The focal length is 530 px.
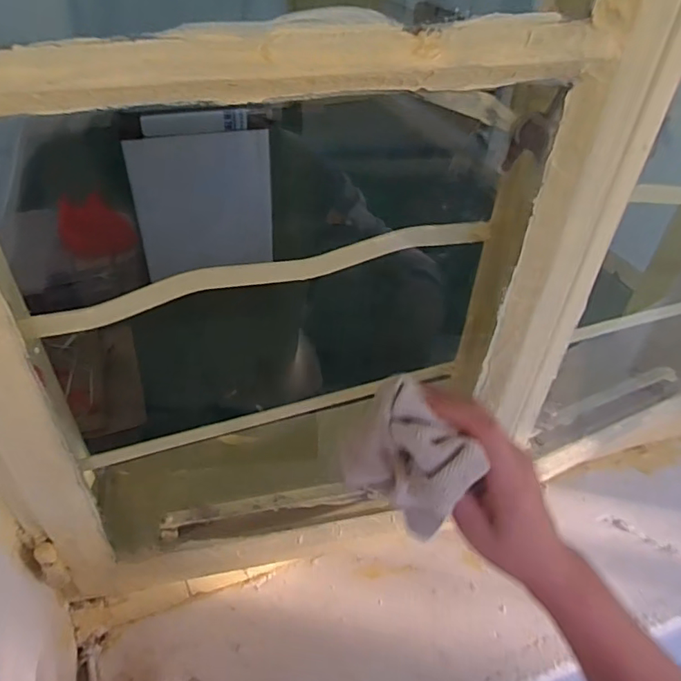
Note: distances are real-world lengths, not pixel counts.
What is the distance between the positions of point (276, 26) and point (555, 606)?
38.6 centimetres

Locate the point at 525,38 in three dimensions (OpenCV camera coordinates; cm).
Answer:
(9.3, -15.4, 27.1)

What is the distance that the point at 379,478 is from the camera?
1.153 feet

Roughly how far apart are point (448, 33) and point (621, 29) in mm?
92

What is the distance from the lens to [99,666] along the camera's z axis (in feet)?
1.78

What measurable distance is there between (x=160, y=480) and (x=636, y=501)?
62.5cm

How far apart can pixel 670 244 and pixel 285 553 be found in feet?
2.27

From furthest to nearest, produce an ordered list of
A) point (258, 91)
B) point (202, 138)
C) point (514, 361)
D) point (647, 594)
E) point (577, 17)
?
point (202, 138), point (647, 594), point (514, 361), point (577, 17), point (258, 91)

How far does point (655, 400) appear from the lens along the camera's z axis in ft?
2.33

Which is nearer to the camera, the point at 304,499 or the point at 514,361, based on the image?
the point at 514,361

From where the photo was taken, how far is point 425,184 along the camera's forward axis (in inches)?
47.47

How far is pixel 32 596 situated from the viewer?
451 millimetres

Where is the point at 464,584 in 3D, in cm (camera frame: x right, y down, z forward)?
(13.9, 27.7, 64.1)

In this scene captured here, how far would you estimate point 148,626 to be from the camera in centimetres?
58.3

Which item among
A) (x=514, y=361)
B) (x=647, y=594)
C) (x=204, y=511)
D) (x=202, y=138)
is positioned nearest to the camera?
(x=514, y=361)

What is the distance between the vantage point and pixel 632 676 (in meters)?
0.36

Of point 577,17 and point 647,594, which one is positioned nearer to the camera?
point 577,17

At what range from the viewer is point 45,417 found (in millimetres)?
364

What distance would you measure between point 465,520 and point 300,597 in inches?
13.11

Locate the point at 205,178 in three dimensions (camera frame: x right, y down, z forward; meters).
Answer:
(-0.657, -0.788, 2.488)

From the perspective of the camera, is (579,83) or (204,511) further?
(204,511)

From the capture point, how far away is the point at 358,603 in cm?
61.9

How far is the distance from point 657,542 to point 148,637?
608 mm
